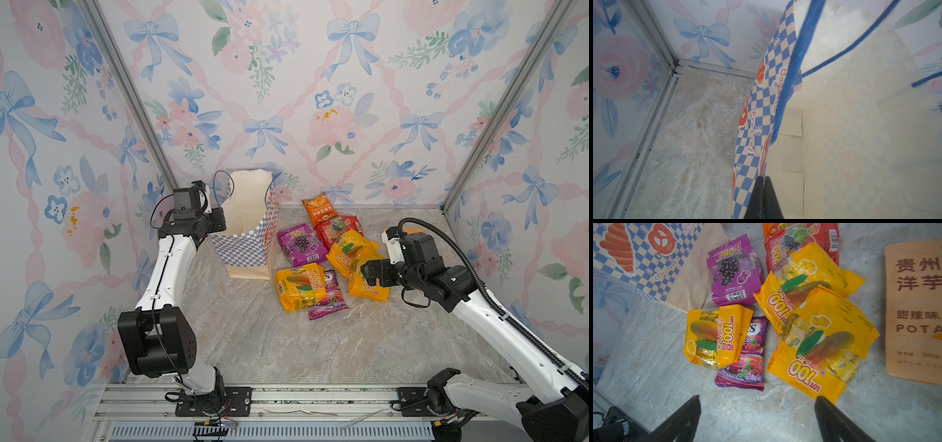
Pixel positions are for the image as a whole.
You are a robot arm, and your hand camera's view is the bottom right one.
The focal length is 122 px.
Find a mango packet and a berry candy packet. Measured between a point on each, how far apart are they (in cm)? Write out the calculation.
Mango packet: at (715, 335), depth ≈ 29.1 cm
Berry candy packet: at (749, 359), depth ≈ 28.0 cm
Offset across the image ≈ 9.6 cm
Depth offset = 29.1 − 28.0 = 1.1 cm
Distance = √(offset across the image² + depth offset²) = √(9.6² + 1.1²) = 9.7 cm
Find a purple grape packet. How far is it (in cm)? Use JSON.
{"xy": [736, 272], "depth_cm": 31.2}
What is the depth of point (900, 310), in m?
0.222
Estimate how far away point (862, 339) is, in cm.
20.3
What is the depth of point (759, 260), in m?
0.324
